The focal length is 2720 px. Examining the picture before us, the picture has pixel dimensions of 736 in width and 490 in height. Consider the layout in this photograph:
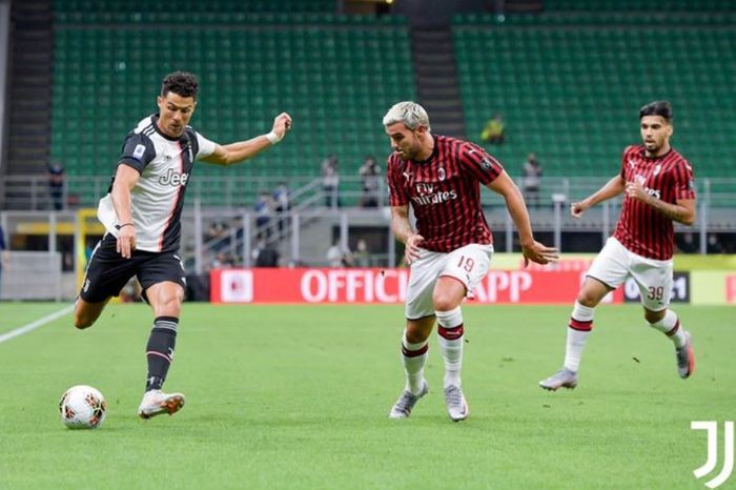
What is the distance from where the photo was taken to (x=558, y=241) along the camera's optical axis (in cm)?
6569

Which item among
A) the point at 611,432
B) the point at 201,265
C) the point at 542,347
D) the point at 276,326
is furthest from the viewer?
the point at 201,265

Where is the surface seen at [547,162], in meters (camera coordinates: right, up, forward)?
(5.20, 2.39, 79.00)

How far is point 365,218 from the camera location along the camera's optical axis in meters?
68.1

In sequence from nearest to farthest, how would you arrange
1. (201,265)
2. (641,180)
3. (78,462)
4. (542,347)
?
(78,462) < (641,180) < (542,347) < (201,265)

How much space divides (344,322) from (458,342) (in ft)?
90.0

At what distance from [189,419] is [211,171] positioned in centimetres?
5822

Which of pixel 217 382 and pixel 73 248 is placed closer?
pixel 217 382

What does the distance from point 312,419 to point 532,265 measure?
44.3 meters

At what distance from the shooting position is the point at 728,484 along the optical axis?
1237 cm

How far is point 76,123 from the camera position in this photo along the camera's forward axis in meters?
79.8

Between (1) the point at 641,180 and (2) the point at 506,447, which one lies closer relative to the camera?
(2) the point at 506,447

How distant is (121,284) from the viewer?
19.1m

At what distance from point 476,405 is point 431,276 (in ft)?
6.24

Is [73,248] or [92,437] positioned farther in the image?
[73,248]

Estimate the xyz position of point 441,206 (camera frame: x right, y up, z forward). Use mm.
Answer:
(501, 263, 18672)

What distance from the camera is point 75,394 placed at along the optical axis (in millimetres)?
17078

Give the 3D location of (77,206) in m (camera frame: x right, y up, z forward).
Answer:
(-7.80, 1.03, 73.06)

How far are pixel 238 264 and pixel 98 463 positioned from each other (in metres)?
52.3

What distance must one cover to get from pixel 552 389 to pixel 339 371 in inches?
204

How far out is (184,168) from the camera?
62.3 ft

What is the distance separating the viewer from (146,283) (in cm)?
1872

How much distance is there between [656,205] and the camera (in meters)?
21.7
